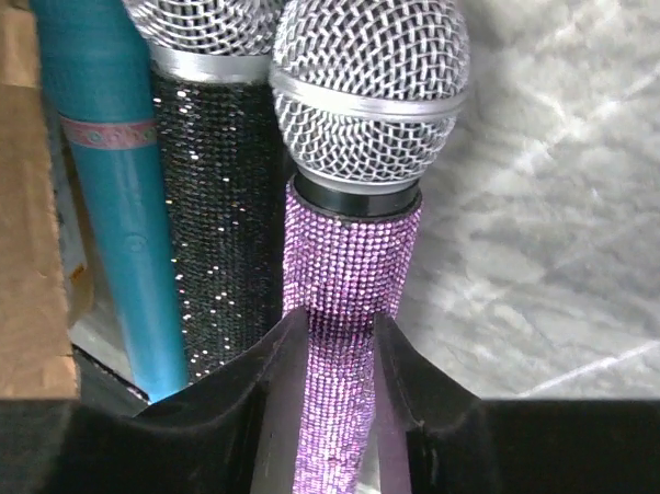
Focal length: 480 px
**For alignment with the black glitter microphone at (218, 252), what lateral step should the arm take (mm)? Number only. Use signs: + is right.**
-41

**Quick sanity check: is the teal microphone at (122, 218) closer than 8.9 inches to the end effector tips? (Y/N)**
Y

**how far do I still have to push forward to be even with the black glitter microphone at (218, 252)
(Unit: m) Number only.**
0.02

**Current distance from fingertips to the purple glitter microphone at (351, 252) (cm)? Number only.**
3

